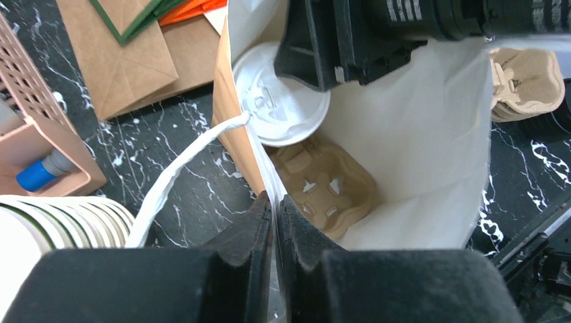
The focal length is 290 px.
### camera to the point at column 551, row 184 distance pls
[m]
0.453 metres

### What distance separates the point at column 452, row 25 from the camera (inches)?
4.9 inches

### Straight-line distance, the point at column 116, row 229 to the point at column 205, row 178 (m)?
0.164 metres

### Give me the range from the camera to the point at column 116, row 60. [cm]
34.2 centimetres

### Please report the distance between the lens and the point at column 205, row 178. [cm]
37.8 centimetres

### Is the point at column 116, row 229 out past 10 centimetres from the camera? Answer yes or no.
Yes

